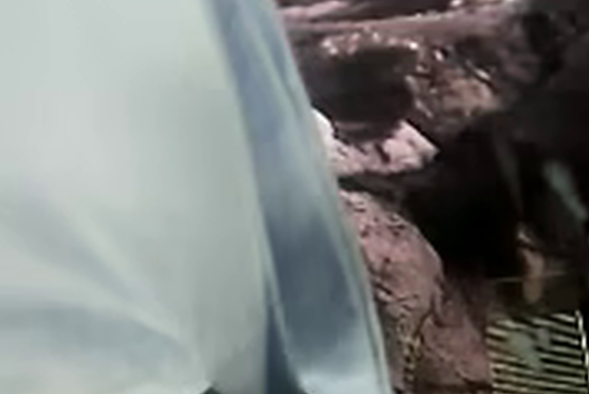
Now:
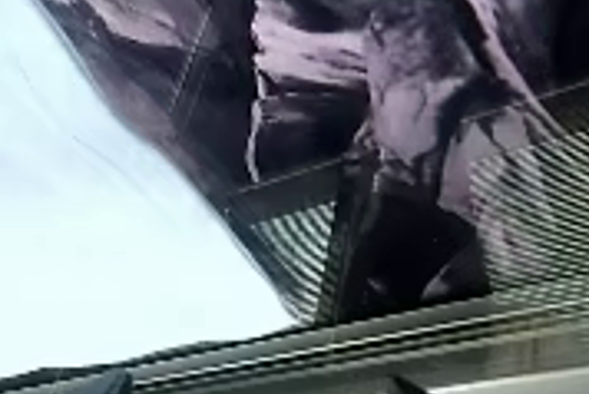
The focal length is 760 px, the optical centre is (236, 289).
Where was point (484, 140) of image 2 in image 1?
out of view
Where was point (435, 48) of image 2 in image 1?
out of view
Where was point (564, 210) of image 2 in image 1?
out of view
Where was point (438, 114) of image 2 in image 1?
out of view
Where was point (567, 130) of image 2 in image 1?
out of view
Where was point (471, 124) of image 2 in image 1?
out of view
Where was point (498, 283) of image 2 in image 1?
out of view
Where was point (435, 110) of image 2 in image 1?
out of view
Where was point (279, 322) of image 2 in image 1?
out of view
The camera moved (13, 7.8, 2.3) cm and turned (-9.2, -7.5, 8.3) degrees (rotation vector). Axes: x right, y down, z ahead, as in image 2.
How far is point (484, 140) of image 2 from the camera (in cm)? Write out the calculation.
Same point in image 1: out of view, so can't triangulate
Depth ≈ 22.0 cm
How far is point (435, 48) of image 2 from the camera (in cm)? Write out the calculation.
Same point in image 1: out of view, so can't triangulate
Depth ≈ 19.9 cm
